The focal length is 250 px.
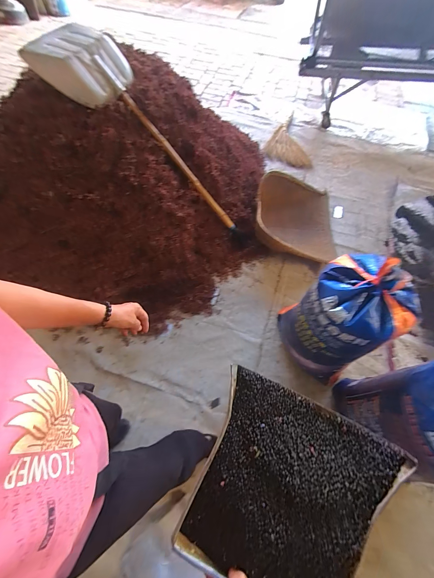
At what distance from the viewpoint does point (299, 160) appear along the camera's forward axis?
1.873 m

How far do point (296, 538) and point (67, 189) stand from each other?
4.577ft

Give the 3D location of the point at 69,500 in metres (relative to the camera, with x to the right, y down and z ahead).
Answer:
(-0.154, 0.222, 0.278)

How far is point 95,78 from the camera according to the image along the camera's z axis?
106.3 centimetres

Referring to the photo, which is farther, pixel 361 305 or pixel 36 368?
pixel 361 305

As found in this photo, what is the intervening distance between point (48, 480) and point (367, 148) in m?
2.589

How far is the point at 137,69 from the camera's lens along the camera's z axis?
1.161 meters

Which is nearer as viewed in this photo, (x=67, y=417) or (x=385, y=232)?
(x=67, y=417)

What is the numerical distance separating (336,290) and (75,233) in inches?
46.81

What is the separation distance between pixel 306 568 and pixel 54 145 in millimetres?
1457

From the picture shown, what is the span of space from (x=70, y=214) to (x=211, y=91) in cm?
198.0

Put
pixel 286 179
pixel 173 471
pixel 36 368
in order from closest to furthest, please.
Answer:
pixel 36 368, pixel 173 471, pixel 286 179

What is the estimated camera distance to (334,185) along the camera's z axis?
185.5 centimetres

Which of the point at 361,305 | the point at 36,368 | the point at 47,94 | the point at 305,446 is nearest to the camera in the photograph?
the point at 36,368

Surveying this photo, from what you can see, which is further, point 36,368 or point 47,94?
point 47,94

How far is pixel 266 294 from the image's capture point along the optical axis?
4.782 feet

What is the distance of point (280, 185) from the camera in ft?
5.355

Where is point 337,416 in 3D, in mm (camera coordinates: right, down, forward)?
(179, 188, 374)

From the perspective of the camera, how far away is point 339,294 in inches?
31.79

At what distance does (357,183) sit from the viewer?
184.4cm

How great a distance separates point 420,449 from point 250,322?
833 mm

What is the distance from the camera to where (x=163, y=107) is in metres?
1.178

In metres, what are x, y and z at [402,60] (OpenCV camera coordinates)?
(1.293, -1.592, 1.696)
